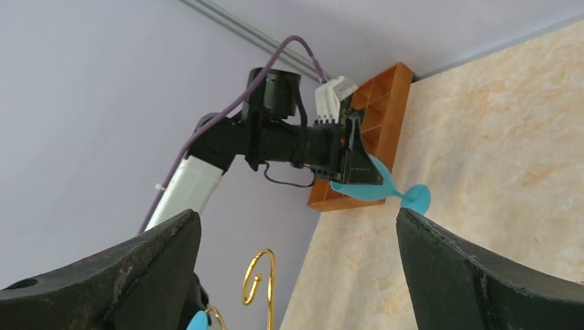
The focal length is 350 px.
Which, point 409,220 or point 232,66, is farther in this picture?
point 232,66

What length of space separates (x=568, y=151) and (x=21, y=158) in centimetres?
97.3

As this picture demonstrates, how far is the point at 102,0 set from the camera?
2.706ft

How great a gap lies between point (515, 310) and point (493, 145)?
56.1cm

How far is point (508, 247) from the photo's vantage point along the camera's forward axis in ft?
1.49

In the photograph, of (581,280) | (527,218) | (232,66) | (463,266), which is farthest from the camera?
(232,66)

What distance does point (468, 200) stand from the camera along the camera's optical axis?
546mm

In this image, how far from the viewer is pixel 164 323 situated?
0.11 metres

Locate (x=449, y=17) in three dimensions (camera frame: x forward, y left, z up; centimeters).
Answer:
(64.0, -29.4, 27.4)

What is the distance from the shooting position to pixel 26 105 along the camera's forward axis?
2.494ft

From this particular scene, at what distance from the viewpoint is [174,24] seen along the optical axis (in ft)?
2.89

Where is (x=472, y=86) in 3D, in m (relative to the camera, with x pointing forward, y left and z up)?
(0.645, -0.340, 0.147)

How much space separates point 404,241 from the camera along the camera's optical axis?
13.7 centimetres

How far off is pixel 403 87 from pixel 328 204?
33.2 cm

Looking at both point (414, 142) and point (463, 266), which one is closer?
point (463, 266)

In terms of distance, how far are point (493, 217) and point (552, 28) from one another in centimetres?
32.2

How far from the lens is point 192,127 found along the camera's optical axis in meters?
0.88

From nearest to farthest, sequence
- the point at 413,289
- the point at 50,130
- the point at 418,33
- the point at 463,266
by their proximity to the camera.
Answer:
1. the point at 463,266
2. the point at 413,289
3. the point at 418,33
4. the point at 50,130

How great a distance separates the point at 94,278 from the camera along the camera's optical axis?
0.256 feet

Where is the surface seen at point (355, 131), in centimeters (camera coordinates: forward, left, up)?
(50.8, -9.2, 4.8)

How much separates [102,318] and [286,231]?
2.925ft

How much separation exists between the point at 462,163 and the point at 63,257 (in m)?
0.82

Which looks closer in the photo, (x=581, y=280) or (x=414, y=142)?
(x=581, y=280)
